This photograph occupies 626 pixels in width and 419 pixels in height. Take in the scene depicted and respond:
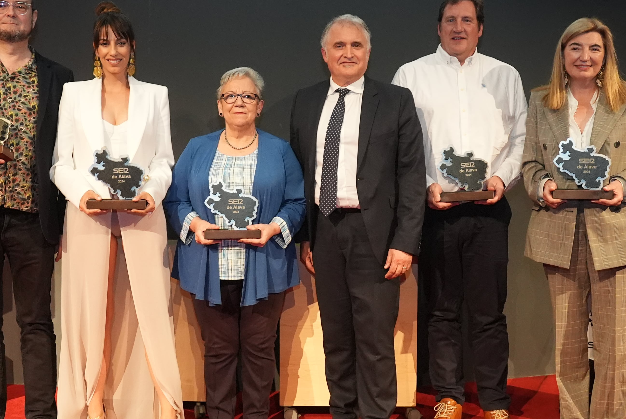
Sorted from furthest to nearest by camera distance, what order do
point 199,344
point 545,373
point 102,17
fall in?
point 545,373, point 199,344, point 102,17

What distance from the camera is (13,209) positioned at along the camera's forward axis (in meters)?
2.85

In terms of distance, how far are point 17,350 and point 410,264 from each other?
2.51 metres

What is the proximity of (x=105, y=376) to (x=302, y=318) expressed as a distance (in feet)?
3.29

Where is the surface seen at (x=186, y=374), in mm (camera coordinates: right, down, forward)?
(-657, 854, 3484)

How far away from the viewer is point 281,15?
154 inches

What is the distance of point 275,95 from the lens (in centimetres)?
394

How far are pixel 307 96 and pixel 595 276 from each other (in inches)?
57.8

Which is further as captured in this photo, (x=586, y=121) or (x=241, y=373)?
(x=241, y=373)

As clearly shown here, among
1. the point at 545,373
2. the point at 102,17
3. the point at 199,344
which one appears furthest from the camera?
the point at 545,373

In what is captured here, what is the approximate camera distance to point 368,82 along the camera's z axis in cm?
294

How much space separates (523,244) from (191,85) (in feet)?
7.30

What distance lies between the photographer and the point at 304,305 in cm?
346

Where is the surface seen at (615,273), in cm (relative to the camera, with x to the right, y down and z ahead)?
(126, 27, 282)

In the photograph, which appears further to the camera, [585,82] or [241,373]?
[241,373]

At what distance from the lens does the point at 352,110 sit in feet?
9.59

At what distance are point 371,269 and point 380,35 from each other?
1713mm

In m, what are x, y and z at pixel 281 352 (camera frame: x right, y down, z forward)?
(-0.16, 0.74, 3.49)

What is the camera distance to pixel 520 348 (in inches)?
164

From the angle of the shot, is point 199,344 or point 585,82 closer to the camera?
point 585,82

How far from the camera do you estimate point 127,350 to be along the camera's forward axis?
3102 mm

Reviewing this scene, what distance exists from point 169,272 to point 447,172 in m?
1.31

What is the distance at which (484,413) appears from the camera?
3232 mm
